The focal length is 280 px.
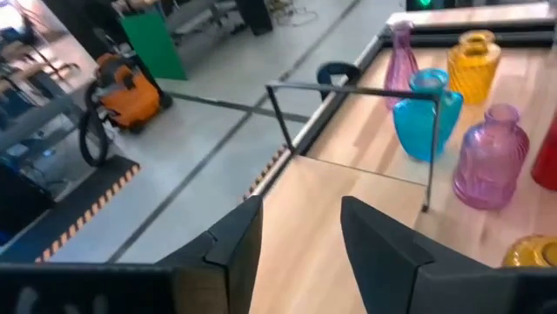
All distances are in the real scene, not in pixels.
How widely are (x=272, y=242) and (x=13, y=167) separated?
2.523 m

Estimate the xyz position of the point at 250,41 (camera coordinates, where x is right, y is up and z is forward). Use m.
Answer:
(-0.359, 1.404, 3.360)

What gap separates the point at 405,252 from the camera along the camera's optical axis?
6.4 cm

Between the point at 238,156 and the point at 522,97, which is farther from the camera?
the point at 238,156

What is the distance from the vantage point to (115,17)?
3.146 meters

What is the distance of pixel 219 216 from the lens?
161.7cm

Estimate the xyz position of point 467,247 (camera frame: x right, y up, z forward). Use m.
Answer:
(0.217, -0.102, 0.323)

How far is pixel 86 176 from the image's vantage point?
2350 millimetres

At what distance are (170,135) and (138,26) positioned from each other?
134.5 cm

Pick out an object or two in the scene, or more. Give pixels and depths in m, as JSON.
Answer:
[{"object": "orange vacuum", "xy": [122, 83], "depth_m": 2.425}]

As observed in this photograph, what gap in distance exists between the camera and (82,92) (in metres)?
2.476

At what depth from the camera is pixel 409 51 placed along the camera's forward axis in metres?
0.447

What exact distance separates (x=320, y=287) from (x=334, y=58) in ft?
8.020

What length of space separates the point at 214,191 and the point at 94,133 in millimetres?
1437

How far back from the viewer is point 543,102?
0.429 meters

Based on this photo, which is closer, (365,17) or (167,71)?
(365,17)

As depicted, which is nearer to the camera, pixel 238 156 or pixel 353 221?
pixel 353 221

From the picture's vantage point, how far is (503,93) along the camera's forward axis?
0.465 m
